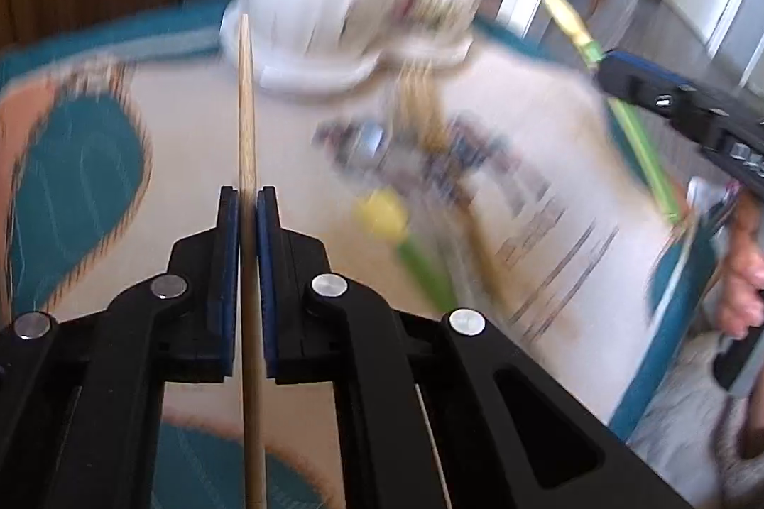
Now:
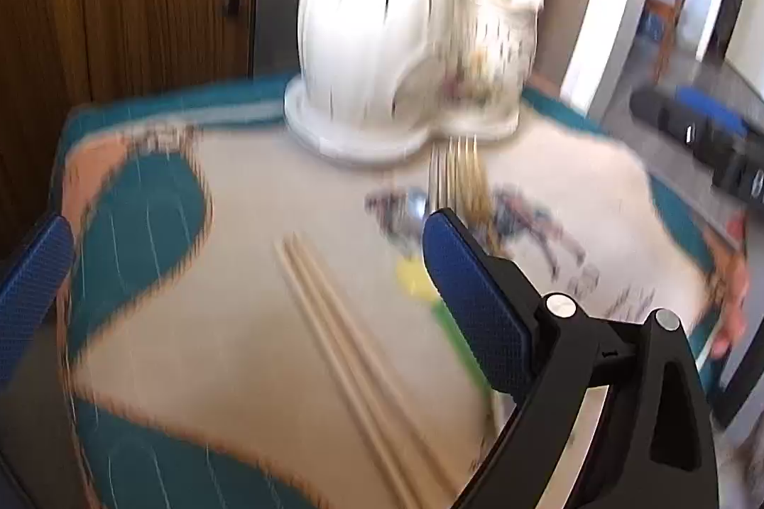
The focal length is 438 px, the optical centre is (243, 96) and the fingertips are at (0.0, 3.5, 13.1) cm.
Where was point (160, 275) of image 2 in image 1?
[103, 235]
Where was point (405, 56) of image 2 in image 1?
out of view
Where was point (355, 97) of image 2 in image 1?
[301, 23]
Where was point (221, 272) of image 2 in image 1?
[165, 223]
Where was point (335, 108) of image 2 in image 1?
[278, 35]
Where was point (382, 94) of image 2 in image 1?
[330, 19]
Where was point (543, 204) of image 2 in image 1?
[501, 132]
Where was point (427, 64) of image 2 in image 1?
out of view
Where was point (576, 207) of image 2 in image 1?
[535, 135]
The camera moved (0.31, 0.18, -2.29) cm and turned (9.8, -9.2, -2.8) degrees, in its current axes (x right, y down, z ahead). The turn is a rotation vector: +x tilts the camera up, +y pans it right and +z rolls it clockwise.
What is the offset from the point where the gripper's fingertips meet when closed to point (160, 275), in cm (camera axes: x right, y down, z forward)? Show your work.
Match in image 1: (103, 235)
Lens distortion: too large to triangulate
Depth ≈ 19.8 cm
Right of the camera ≈ -4.0 cm
Down from the camera ≈ 8.7 cm
Offset = (right, down, depth) - fingertips = (-4.0, 8.7, 19.8) - (0.0, 3.5, 13.1) = (-4.0, 5.2, 6.7) cm
Between the fingers? no
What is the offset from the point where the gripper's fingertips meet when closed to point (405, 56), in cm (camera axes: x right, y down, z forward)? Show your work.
Match in image 1: out of view, so can't triangulate
Depth ≈ 21.5 cm
Right of the camera ≈ 8.4 cm
Down from the camera ≈ -2.1 cm
Offset = (right, down, depth) - fingertips = (8.4, -2.1, 21.5) - (0.0, 3.5, 13.1) = (8.4, -5.6, 8.4) cm
Between the fingers? no
